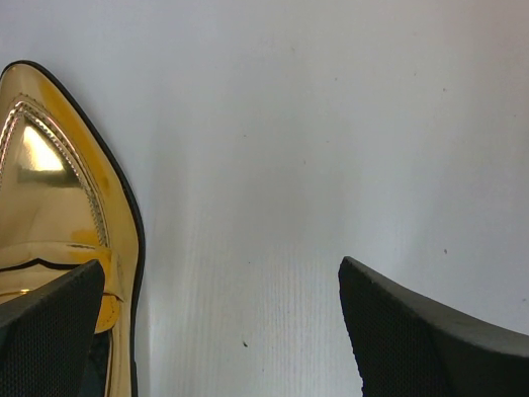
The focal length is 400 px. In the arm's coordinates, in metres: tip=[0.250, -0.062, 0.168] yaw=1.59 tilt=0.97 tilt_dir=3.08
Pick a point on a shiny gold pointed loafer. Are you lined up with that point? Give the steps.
Shiny gold pointed loafer: pixel (62, 208)
Going straight down, the gripper lands at: (196, 258)
Gap right in the picture ≈ -0.086 m
Gap up in the picture ≈ 0.034 m
Picture right, in the arm's axes = (cos(yaw), sin(yaw)) = (cos(1.59), sin(1.59)) = (-0.019, 1.000)
Picture up, in the arm's axes = (-sin(yaw), cos(yaw)) = (-1.000, -0.019)
Move = gap right * picture right + gap up * picture up = -0.086 * (-0.019, 1.000) + 0.034 * (-1.000, -0.019) = (-0.032, -0.087) m
Target = tip + move = (0.250, -0.062) + (-0.032, -0.087) = (0.218, -0.149) m
Distance to move = sqrt((-0.032)^2 + (-0.087)^2) = 0.093 m
Lined up (within 0.02 m)? 0.093 >= 0.02, so no
